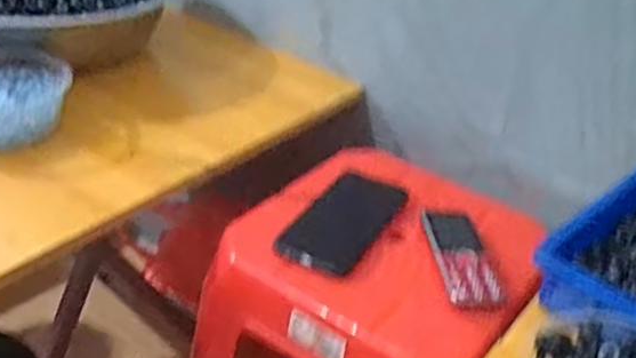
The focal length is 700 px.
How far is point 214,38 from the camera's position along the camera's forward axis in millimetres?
967

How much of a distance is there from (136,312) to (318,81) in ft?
1.896

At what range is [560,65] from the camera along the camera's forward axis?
752mm

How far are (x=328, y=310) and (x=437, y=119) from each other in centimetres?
33.5

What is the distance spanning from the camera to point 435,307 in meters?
0.610

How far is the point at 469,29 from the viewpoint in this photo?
0.809 metres

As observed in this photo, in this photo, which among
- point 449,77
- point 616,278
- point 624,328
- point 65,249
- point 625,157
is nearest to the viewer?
point 624,328

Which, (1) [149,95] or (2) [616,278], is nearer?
(2) [616,278]

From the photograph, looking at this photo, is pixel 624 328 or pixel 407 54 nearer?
pixel 624 328

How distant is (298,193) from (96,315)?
0.624 metres

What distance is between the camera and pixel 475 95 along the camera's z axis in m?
0.826

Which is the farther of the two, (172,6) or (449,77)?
(172,6)

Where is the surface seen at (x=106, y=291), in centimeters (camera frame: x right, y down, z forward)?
(-36.3, 19.3, 120.9)

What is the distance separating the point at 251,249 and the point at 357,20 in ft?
1.206

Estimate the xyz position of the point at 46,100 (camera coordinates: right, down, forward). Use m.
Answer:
(-0.283, -0.081, 0.749)

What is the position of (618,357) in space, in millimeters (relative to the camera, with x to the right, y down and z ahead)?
(199, 118, 450)

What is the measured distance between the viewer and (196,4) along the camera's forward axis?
0.978 meters

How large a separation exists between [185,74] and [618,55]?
50.9 centimetres

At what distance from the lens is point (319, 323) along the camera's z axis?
624 millimetres

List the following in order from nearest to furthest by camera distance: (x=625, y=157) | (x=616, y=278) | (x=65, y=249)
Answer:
(x=616, y=278), (x=65, y=249), (x=625, y=157)

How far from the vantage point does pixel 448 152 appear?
0.864 m

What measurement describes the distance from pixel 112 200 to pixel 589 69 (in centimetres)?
49.9

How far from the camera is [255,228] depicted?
0.679 metres
